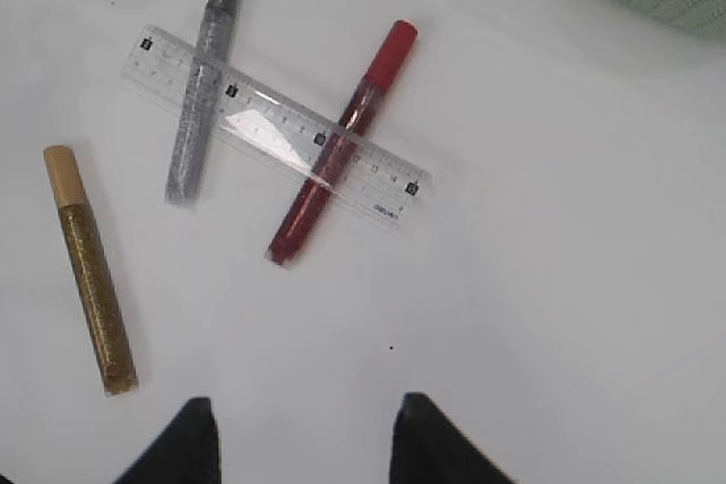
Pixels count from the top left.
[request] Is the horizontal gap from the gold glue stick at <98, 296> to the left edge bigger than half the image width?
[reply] No
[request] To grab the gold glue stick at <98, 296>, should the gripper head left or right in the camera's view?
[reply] Left
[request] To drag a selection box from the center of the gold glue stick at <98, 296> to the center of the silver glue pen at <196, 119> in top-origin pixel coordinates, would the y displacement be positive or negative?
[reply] Negative
